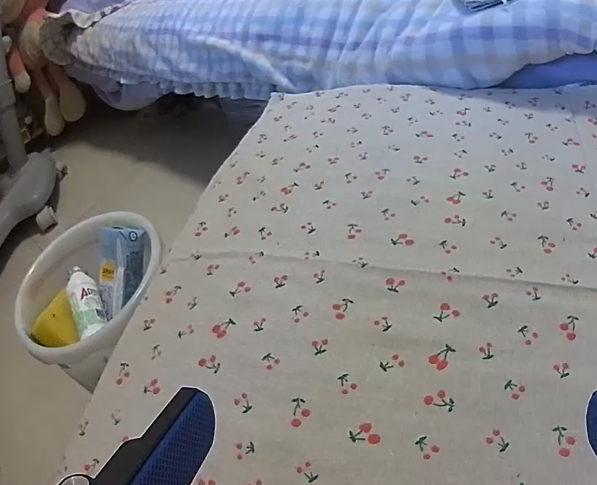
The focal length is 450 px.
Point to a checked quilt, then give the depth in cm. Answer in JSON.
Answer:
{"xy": [365, 8], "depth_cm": 58.7}

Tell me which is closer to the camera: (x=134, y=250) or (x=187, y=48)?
(x=134, y=250)

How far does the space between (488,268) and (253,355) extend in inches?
6.76

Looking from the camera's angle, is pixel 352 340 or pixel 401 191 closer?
pixel 352 340

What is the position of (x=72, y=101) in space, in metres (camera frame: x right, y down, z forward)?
(-0.874, -0.519, 1.474)

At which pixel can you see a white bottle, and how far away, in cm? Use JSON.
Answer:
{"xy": [84, 302], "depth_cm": 42.1}

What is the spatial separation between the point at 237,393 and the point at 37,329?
26.0 centimetres

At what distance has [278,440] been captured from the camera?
23.8cm

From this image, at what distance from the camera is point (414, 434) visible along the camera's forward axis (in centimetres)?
22.0

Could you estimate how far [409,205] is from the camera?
0.359m

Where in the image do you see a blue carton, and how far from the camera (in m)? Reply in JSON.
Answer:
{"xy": [124, 254], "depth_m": 0.430}

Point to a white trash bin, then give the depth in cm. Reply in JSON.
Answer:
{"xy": [39, 279], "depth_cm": 45.1}

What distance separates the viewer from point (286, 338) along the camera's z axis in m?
0.290

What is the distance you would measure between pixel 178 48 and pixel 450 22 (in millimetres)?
638

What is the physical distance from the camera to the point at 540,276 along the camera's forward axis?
10.81 inches

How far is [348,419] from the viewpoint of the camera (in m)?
0.238

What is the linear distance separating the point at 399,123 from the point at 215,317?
0.285 meters

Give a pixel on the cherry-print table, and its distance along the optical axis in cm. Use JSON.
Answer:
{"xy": [509, 297], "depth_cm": 26.8}

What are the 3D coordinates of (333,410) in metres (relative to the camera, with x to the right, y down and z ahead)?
(0.018, 0.096, 0.244)

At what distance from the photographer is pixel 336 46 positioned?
624mm

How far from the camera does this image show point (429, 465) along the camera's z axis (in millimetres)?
205

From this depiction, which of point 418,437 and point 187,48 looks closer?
point 418,437
